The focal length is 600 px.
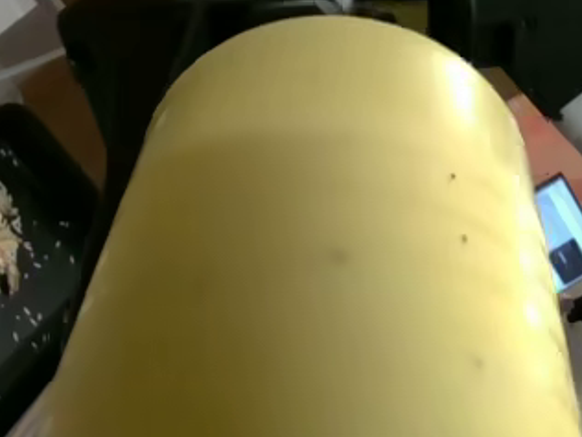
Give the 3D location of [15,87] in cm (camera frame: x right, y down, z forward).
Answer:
(-23.6, -11.3, 52.0)

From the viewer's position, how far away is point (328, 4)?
124 mm

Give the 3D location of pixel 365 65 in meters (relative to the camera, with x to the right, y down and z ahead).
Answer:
(0.010, -0.020, 0.079)

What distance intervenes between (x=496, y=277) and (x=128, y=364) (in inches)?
1.55

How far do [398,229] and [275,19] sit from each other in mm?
77

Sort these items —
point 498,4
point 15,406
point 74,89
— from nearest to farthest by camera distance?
point 498,4, point 15,406, point 74,89

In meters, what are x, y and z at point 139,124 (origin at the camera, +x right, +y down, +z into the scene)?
(-0.029, -0.018, 0.116)

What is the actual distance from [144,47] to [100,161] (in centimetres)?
55.6

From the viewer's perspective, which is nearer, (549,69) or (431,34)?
(431,34)

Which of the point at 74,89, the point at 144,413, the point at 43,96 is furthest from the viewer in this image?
the point at 74,89

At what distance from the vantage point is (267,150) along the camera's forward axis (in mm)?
69

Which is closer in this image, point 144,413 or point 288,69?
point 144,413

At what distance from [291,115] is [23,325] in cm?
44.9

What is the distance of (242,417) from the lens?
0.050 metres

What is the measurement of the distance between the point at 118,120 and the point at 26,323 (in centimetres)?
39.9

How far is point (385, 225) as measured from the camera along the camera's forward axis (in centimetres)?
6.1

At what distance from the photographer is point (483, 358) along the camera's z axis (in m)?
0.056

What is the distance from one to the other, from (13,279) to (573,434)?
480mm

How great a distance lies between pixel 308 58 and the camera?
8.1 cm

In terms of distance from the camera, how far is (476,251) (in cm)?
6.4

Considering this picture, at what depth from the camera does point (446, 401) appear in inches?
2.02

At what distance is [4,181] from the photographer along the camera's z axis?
20.50 inches
